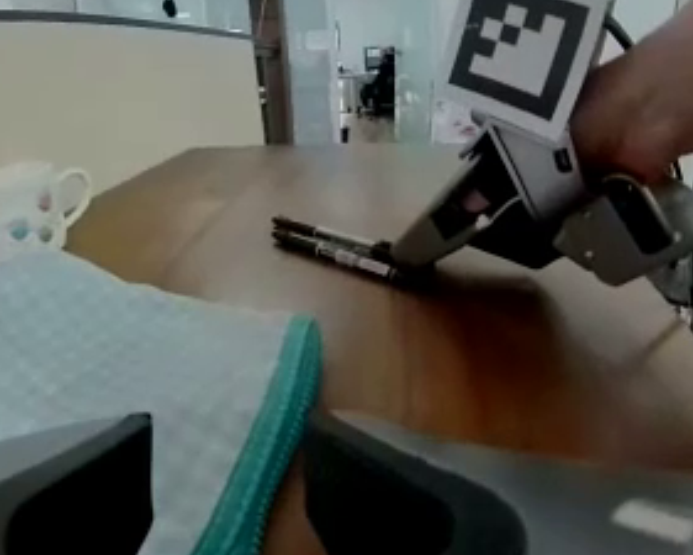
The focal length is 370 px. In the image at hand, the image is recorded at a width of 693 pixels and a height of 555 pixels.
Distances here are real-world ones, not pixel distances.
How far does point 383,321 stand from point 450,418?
2.89 inches

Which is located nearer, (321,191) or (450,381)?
(450,381)

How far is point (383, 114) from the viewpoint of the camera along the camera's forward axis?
396.1 centimetres

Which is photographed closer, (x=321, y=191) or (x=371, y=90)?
(x=321, y=191)

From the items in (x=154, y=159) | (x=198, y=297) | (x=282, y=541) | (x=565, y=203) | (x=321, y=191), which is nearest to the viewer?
(x=282, y=541)

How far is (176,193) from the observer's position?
437mm

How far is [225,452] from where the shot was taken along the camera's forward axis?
125 mm

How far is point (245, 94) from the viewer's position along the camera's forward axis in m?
1.003

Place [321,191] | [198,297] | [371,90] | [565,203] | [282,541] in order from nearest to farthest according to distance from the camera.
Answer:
[282,541] < [565,203] < [198,297] < [321,191] < [371,90]

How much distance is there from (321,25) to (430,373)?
3.619m

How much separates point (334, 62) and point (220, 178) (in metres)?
3.221

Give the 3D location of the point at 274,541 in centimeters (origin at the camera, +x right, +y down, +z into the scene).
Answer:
(-2.0, 9.4, 11.8)

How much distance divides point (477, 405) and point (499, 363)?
0.110ft

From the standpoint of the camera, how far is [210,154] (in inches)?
25.22

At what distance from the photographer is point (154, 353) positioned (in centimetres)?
15.1

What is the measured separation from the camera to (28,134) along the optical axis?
1.013ft

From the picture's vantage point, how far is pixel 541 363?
0.198m

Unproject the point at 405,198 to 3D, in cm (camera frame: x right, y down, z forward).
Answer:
(6.6, -8.5, 40.8)

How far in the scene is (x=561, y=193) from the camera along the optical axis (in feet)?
0.581

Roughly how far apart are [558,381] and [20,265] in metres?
0.280

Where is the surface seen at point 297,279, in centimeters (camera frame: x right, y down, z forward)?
(-3.5, 0.2, 26.6)

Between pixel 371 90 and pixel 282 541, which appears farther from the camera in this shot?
pixel 371 90

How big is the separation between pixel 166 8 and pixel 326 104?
6.287ft
